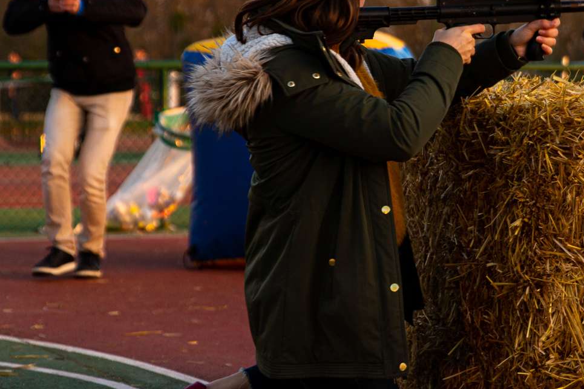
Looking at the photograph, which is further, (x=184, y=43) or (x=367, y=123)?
(x=184, y=43)

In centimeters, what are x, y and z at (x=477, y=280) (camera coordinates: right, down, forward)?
(61, 28, 433)

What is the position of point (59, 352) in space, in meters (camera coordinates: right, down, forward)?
(-1.19, 0.80, 6.97)

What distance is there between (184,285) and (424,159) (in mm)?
4931

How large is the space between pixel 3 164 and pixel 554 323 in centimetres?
1431

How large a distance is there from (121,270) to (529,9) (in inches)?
247

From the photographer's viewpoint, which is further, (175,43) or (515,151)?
(175,43)

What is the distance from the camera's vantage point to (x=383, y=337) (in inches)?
164

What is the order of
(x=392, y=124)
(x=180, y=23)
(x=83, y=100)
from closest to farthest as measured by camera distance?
(x=392, y=124) < (x=83, y=100) < (x=180, y=23)

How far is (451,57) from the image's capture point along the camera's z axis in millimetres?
4297

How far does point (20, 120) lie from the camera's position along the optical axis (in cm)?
1895

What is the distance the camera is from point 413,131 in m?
4.09

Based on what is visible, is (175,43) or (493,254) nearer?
(493,254)

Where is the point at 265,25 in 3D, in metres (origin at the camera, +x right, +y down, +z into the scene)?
(-0.09, -0.55, 4.34)

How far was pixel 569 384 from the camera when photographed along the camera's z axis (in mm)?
4093

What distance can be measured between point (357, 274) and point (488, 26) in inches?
41.8

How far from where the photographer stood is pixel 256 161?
440cm

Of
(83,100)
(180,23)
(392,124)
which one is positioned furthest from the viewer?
(180,23)

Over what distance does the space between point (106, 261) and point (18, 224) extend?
10.8 ft

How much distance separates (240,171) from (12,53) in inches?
1376

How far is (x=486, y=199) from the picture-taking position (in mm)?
4323

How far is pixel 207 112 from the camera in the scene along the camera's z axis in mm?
4301

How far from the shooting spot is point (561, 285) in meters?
4.09
